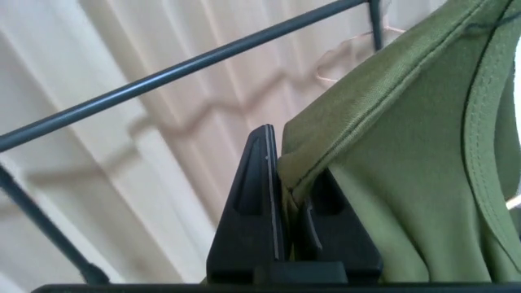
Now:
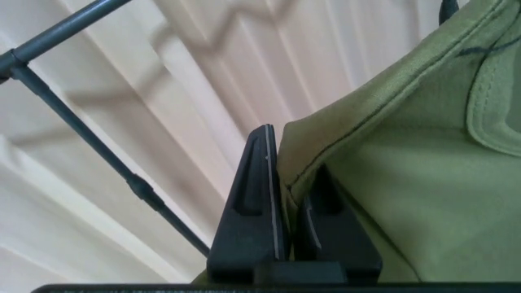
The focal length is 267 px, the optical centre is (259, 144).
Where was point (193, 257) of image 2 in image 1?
out of view
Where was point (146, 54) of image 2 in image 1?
[119, 136]
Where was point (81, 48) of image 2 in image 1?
hidden
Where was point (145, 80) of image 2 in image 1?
[113, 157]
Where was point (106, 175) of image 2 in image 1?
[51, 255]
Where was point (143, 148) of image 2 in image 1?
[101, 227]
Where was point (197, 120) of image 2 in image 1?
[162, 198]
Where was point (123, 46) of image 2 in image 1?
[96, 127]
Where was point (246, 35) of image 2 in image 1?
[218, 125]
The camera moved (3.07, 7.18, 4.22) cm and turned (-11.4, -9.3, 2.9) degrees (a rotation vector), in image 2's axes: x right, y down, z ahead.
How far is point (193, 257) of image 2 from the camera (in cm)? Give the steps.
Match in image 1: out of view, so can't triangulate
Estimated depth ≈ 96.9 cm
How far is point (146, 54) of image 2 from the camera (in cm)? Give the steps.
Match in image 1: (119, 136)
Lens distortion: small
Without the rotation = (119, 136) rotated by (11.4, 9.3, -2.9) degrees = (166, 90)
Disparity in y = 90 − 54 = 36 px
Pixels from centre = 90 − 144 = -54 px
Depth = (focal length × move down − pixels from centre × move ahead) / disparity = (267 × 7.18 − (-54) × 4.22) / 36 = (1917.06 − (-227.88)) / 36 = 2144.94 / 36 = 59.6 cm
